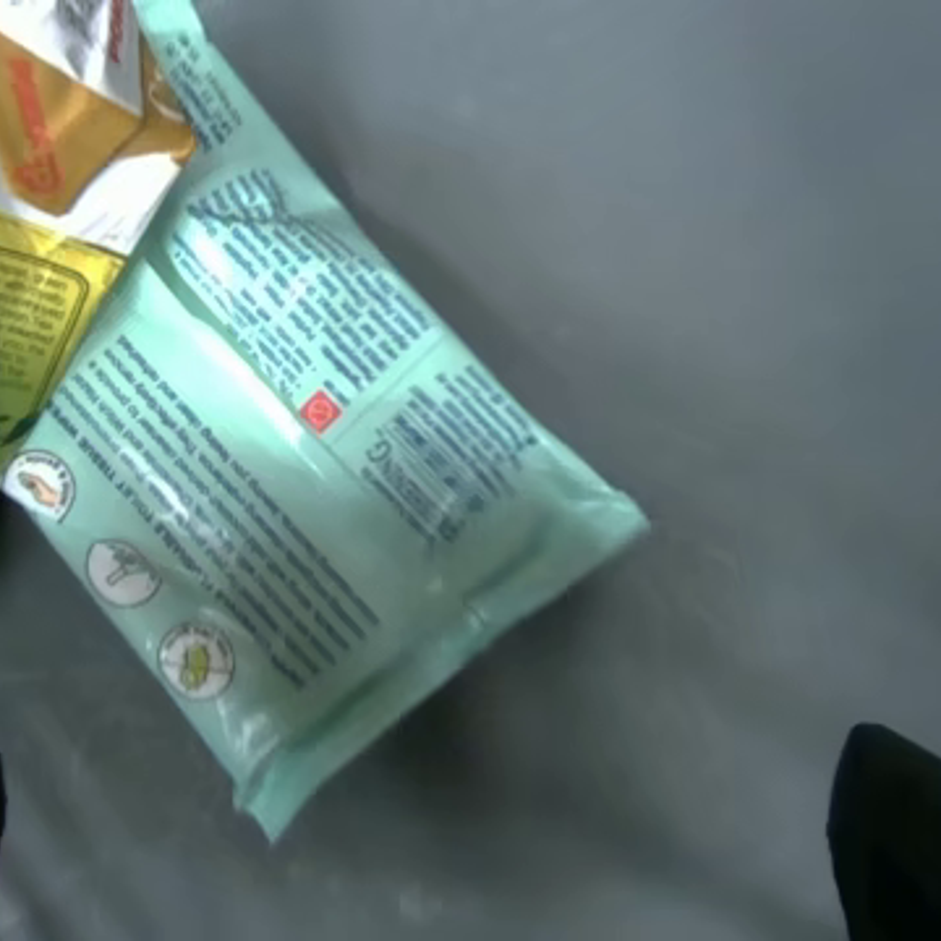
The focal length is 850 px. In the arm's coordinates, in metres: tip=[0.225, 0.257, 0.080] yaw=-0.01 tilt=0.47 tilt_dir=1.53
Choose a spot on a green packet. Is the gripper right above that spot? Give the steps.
Green packet: at (314, 511)
Spot straight below the gripper: (394, 690)
Offset right in the picture ≈ -0.012 m
Offset up in the picture ≈ 0.029 m
Picture right, in the arm's axes = (cos(yaw), sin(yaw)) = (cos(-0.01), sin(-0.01)) = (1.000, -0.010)
Picture up, in the arm's axes = (-sin(yaw), cos(yaw)) = (0.010, 1.000)
Move = offset right × picture right + offset up × picture up = -0.012 × (1.000, -0.010) + 0.029 × (0.010, 1.000) = (-0.012, 0.029) m
New position = tip + move = (0.225, 0.257) + (-0.012, 0.029) = (0.213, 0.286) m
Distance to move = √((-0.012)² + 0.029²) = 0.031 m
Lined up (within 0.02 m)? 0.031 ≥ 0.02, so no
